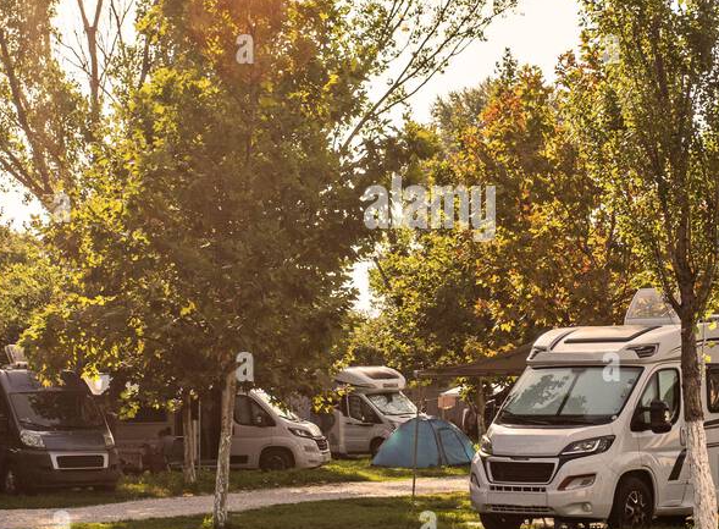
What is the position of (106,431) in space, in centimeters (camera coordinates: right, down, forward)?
(-468, 310, 2534)

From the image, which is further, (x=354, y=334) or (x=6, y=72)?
(x=6, y=72)

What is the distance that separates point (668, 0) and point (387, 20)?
14150 millimetres

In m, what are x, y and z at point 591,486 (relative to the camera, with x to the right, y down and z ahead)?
(2.84, 2.72, 16.42)

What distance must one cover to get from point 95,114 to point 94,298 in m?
11.2

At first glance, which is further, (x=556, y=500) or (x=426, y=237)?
(x=426, y=237)

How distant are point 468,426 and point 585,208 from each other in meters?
16.4

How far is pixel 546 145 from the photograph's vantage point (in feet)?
90.5

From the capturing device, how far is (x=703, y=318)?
1568 centimetres

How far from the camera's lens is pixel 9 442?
2464cm

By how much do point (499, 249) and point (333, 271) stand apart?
27.8ft

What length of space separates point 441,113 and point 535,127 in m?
37.9

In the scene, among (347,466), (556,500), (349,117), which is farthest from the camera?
(347,466)

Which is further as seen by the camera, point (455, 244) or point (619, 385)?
point (455, 244)

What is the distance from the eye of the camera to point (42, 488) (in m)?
24.5

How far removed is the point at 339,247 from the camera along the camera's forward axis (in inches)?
729

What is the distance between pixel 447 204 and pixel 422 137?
10.2 m

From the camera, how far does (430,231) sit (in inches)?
1168

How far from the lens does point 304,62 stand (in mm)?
18599

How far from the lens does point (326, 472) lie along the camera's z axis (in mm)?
30699

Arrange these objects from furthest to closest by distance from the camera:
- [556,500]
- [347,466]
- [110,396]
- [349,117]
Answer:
[347,466], [110,396], [349,117], [556,500]

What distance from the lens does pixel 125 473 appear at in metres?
30.1

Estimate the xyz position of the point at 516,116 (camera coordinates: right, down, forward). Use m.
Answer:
(3.42, -3.21, 29.19)
